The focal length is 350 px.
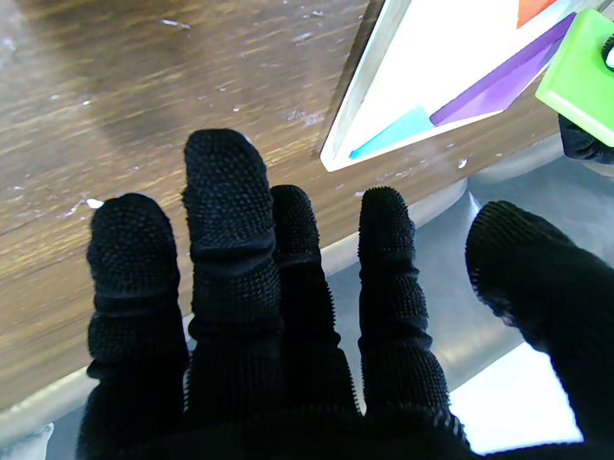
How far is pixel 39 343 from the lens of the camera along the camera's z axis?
0.247 m

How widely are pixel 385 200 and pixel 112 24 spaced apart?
0.091 m

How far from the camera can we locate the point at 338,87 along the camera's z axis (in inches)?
6.38

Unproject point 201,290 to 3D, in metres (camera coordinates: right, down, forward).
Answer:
(-0.022, 0.013, 0.072)

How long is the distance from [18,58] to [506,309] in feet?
0.414

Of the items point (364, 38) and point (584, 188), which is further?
point (584, 188)

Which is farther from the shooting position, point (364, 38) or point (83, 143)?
point (364, 38)

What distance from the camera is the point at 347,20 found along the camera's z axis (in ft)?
0.419

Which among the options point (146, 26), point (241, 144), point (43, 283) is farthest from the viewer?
point (43, 283)

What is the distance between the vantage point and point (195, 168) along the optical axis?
0.215ft

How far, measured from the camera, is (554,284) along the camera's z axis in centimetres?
6.5

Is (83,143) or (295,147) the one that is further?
(295,147)

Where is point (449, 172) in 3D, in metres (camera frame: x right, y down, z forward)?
(0.169, -0.070, 0.428)

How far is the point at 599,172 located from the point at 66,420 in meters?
0.866

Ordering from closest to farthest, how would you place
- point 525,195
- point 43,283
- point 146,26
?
point 146,26, point 43,283, point 525,195

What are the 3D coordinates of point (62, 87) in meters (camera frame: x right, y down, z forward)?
(-0.068, -0.040, 0.093)

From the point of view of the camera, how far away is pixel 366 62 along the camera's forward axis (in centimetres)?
14.9

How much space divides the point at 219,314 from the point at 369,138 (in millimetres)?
154

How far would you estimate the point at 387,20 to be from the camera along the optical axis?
131mm

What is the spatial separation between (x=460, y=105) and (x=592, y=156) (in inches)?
3.31

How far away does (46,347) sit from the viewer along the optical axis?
10.21 inches

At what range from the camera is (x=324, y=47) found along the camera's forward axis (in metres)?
0.134
